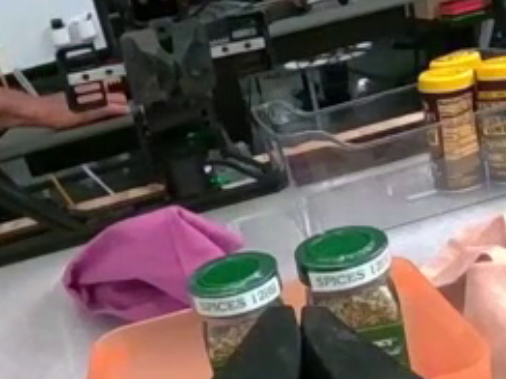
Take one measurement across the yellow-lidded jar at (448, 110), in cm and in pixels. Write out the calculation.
True size ≈ 11.1 cm
Endpoints: (445, 67), (456, 188)
Apparent size = √((456 - 445)² + (188 - 67)²) = 121 px
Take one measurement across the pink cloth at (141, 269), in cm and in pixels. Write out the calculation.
True size ≈ 10.5 cm
Endpoints: (104, 313), (191, 213)
Apparent size = √((191 - 104)² + (313 - 213)²) = 133 px
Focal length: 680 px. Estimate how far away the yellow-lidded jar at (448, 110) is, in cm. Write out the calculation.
Depth = focal length · true size / apparent size = 680 · 11.1 / 121 = 62.4 cm
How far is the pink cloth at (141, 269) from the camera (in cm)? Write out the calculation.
Depth = focal length · true size / apparent size = 680 · 10.5 / 133 = 53.7 cm
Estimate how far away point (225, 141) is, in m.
0.809
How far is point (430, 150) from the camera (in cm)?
61.8
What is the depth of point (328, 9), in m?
1.250
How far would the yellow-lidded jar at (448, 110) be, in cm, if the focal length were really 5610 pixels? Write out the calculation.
Depth = focal length · true size / apparent size = 5610 · 11.1 / 121 = 514.6 cm
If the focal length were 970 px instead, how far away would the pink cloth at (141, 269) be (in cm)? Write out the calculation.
Depth = focal length · true size / apparent size = 970 · 10.5 / 133 = 76.6 cm
